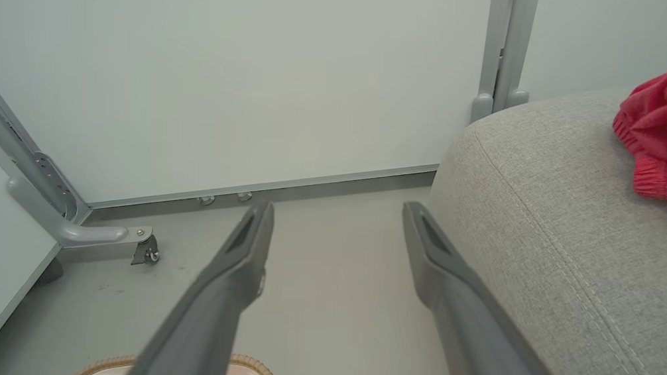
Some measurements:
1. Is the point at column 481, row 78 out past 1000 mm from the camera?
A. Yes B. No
B
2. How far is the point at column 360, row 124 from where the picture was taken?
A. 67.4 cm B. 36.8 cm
A
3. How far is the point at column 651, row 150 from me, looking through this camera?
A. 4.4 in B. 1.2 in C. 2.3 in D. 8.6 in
D
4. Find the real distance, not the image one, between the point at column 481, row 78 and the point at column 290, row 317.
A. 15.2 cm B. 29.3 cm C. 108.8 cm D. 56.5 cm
D
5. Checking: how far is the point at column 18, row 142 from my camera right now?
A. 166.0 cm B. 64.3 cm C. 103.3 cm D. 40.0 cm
B
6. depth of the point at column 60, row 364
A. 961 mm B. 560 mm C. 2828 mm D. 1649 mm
B
